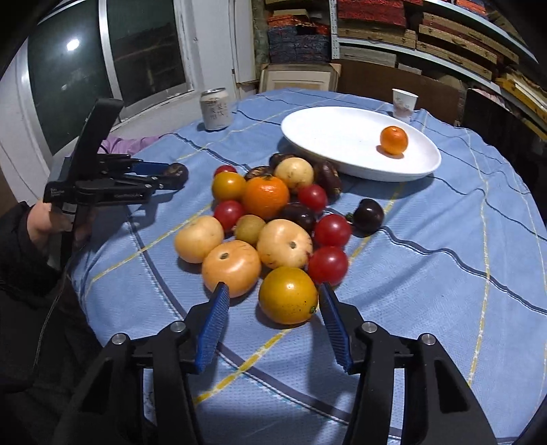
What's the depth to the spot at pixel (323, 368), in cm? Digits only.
10.7
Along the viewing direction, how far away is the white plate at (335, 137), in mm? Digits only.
320
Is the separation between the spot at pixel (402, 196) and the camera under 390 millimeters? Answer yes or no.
Yes.
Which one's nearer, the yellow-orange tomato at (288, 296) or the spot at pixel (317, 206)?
yellow-orange tomato at (288, 296)
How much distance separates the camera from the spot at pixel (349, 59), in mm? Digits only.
997
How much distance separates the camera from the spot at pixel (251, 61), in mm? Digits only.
1279
